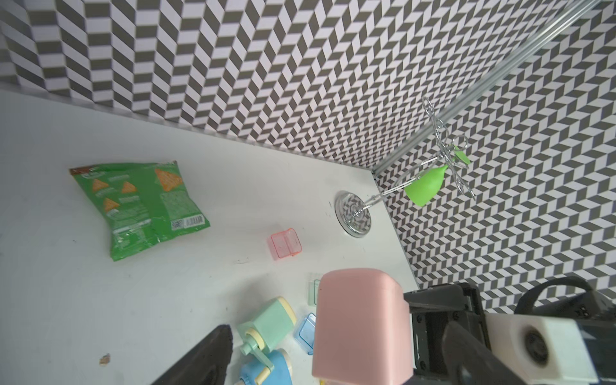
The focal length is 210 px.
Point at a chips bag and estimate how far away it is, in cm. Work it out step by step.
Location: (146, 206)
Edges: (127, 162), (157, 244)
Size in the image = √((157 − 127)² + (244 − 162)²) = 87 px
True size ≈ 14.0 cm
Distance from the camera = focal length × true size ÷ size in the image = 210 × 14.0 ÷ 87 = 33.8 cm
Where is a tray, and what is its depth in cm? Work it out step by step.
Location: (286, 243)
Edges: (269, 249), (298, 239)
Size in the image = √((298 − 269)² + (249 − 239)²) = 31 px
True size ≈ 7.9 cm
Distance from the camera = focal length × true size ÷ size in the image = 210 × 7.9 ÷ 31 = 53.5 cm
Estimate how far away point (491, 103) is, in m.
0.69
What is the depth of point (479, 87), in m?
0.70
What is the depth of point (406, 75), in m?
0.58
